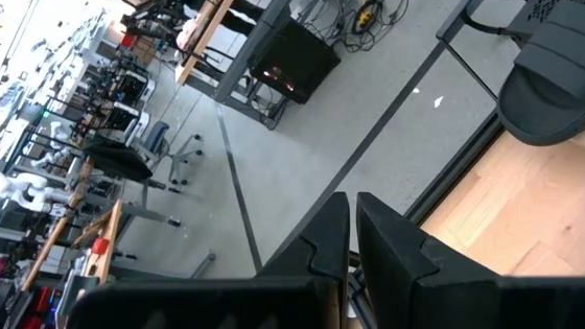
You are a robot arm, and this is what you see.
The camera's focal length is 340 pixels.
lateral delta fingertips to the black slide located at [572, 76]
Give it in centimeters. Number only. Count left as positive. -21.4
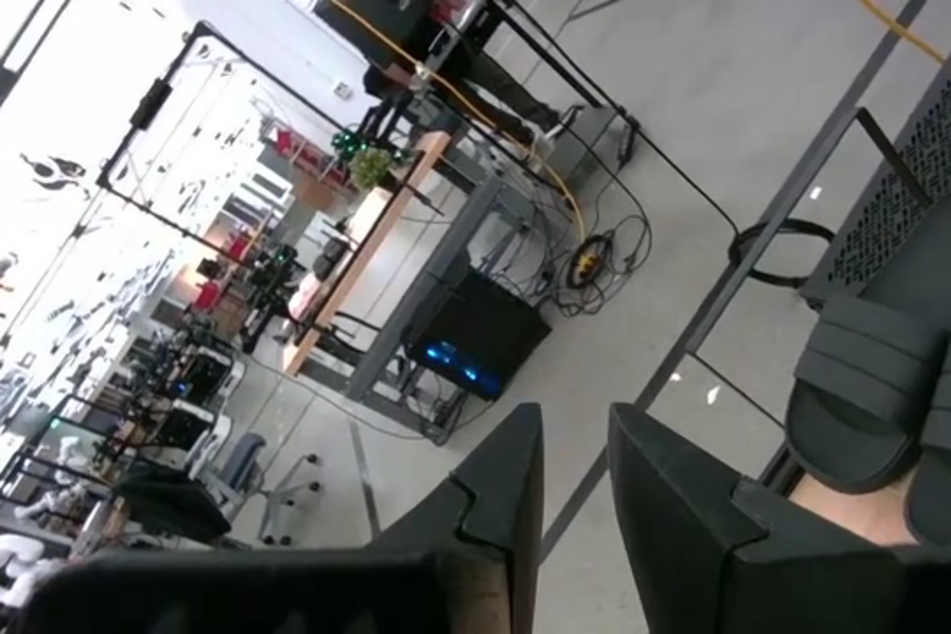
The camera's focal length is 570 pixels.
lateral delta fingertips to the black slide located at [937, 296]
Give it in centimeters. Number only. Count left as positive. -26.9
